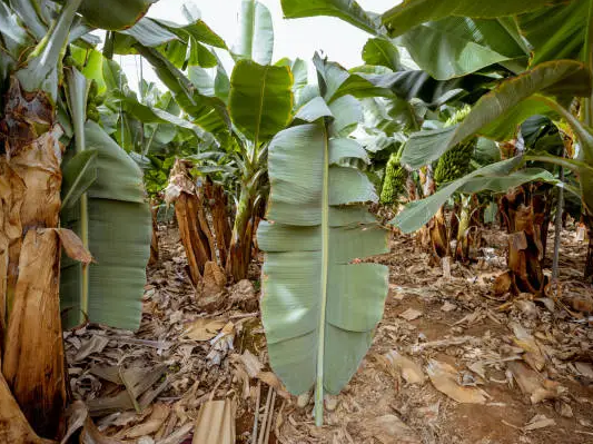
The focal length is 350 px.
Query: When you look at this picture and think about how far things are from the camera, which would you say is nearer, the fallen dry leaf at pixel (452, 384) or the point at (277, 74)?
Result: The fallen dry leaf at pixel (452, 384)
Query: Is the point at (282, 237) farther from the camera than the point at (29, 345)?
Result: Yes
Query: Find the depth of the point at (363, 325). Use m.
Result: About 1.63 m
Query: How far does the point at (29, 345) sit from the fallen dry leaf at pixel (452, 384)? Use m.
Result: About 1.86 m
